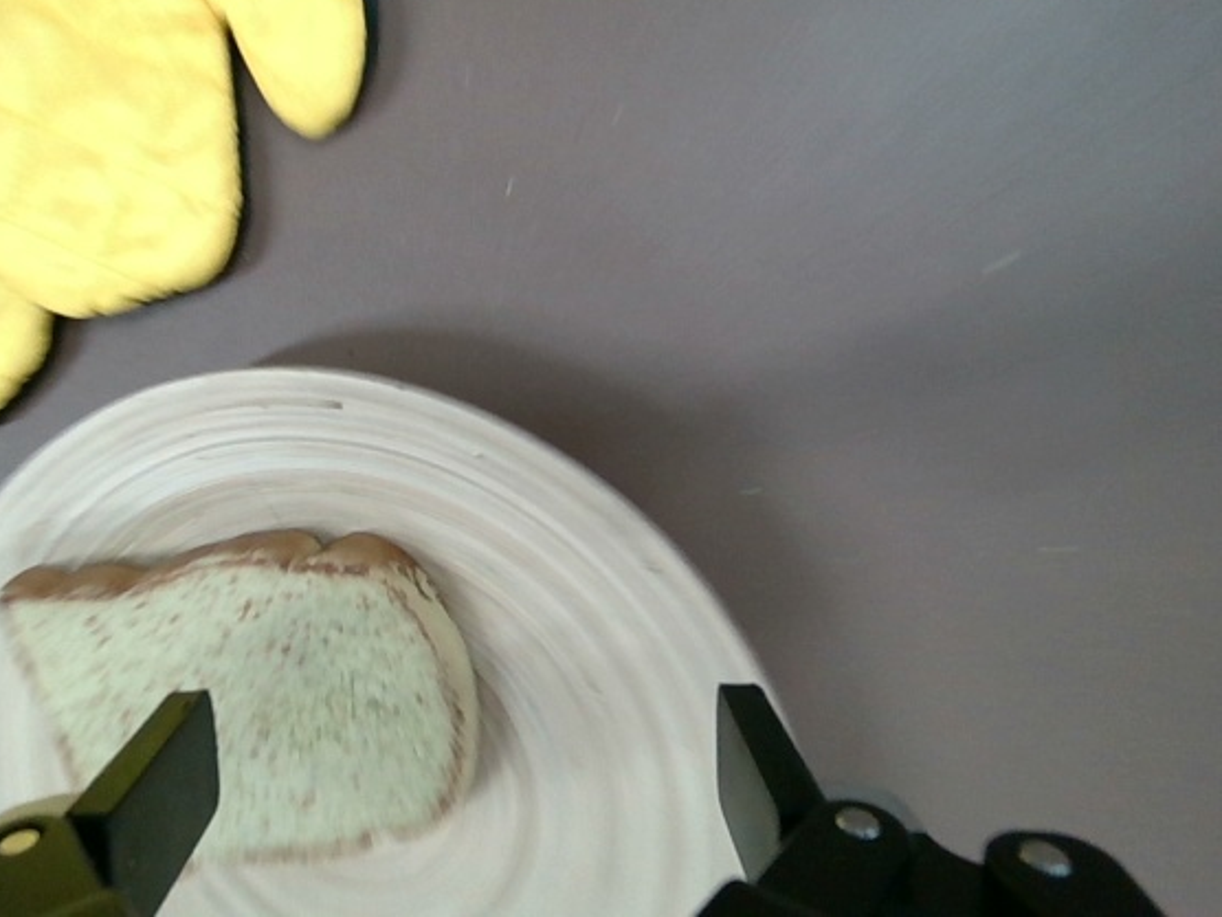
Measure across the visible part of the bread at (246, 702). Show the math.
Real size ≈ 10.6 cm
Edge pixels: (221, 542), (271, 861)
Size in the image = √((271 − 221)² + (861 − 542)²) = 323 px
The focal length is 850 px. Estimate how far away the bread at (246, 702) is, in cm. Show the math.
Depth = focal length × real size ÷ size in the image = 850 × 10.6 ÷ 323 = 27.9 cm
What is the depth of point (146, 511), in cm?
26.7
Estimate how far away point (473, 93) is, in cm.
25.7
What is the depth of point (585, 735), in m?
0.26
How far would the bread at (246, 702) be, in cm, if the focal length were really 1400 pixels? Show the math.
Depth = focal length × real size ÷ size in the image = 1400 × 10.6 ÷ 323 = 45.9 cm
